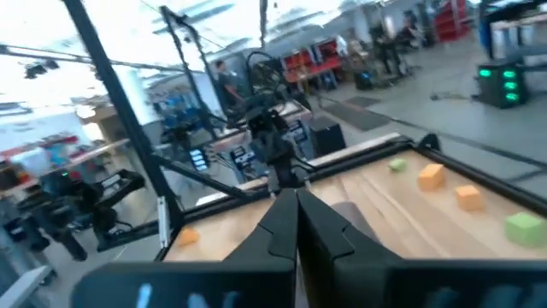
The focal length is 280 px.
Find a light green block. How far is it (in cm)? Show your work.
Location: (525, 226)
Edges: (526, 213), (526, 245)
Size in the image = 245 − 213 = 32 px
Physical size ≈ 4.4 cm
Distance = focal length × physical size ÷ size in the image = 280 × 4.4 ÷ 32 = 38.5 cm
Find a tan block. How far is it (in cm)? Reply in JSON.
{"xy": [189, 236], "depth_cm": 74.2}
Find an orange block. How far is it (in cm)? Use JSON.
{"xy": [432, 174], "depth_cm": 57.4}
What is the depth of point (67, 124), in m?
3.921
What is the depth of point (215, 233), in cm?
73.5
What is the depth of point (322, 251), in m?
0.073
